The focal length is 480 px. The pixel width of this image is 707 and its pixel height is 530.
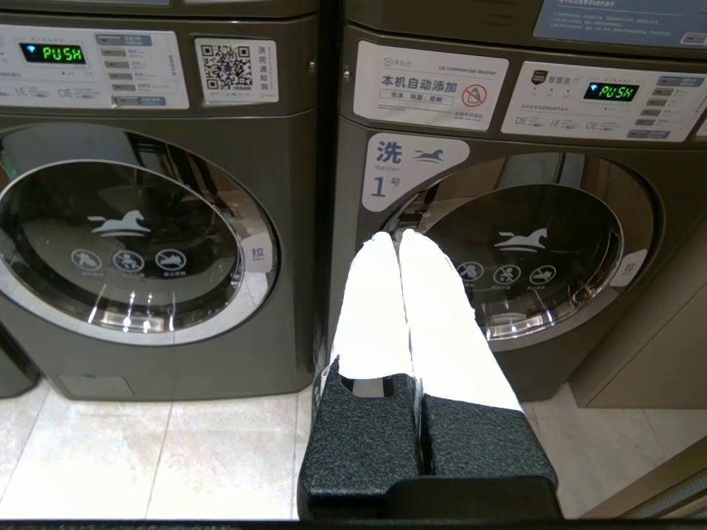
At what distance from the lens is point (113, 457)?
3.895 feet

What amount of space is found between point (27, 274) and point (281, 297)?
0.464 m

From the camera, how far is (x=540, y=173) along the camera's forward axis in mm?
750

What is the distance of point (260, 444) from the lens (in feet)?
4.053

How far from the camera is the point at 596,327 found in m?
1.089

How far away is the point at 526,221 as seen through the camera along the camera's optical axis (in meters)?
0.846

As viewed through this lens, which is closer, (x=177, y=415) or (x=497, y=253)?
(x=497, y=253)

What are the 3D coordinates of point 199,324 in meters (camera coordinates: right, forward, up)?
(-0.324, 1.029, -0.127)

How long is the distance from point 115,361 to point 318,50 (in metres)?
0.844

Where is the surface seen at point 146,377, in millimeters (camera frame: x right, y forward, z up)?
(-498, 1172, -271)

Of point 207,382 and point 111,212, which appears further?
point 207,382

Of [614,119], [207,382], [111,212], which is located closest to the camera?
[614,119]

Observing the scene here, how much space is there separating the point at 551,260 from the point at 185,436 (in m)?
0.972

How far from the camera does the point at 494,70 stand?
615 mm

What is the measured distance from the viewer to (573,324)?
1.056 m

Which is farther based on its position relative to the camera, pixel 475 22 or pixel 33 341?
pixel 33 341

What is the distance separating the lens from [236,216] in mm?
826

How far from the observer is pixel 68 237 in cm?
83.7

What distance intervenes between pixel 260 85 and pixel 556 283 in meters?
0.697

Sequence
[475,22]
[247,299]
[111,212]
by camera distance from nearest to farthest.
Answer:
[475,22]
[111,212]
[247,299]

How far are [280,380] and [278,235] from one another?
20.93 inches

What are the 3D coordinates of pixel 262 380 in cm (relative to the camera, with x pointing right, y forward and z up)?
(-23.3, 125.0, -29.7)

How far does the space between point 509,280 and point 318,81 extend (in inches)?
21.13
